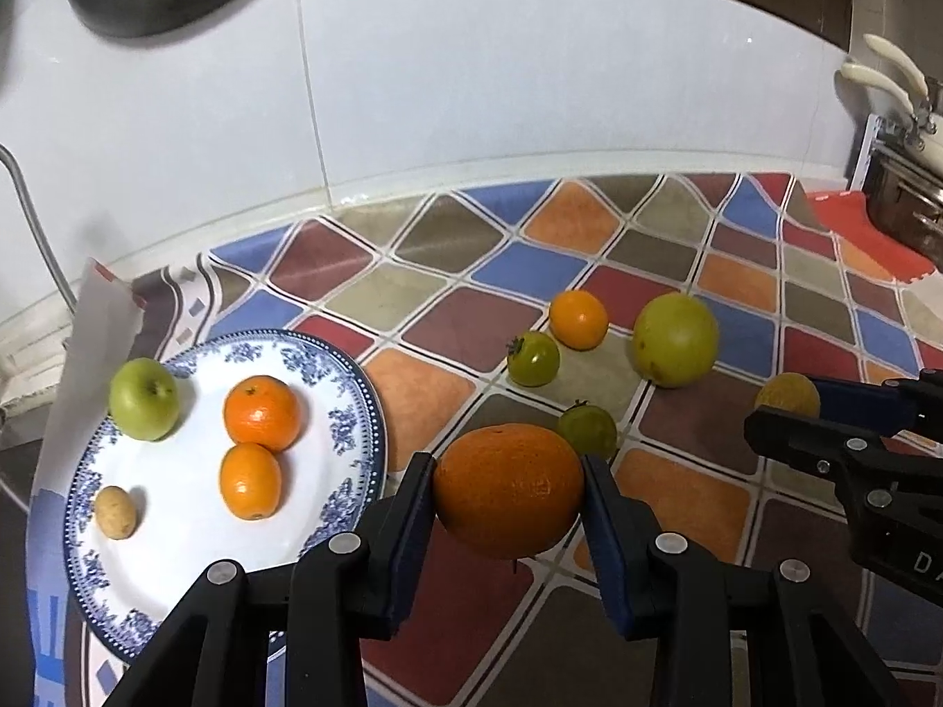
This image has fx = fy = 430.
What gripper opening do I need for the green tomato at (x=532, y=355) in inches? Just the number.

1.1

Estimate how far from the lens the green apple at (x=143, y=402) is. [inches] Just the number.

6.8

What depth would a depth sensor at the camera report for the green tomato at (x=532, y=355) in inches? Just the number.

8.5

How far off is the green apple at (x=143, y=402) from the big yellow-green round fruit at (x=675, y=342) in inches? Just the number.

11.5

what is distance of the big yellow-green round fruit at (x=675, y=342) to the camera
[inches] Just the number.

7.9

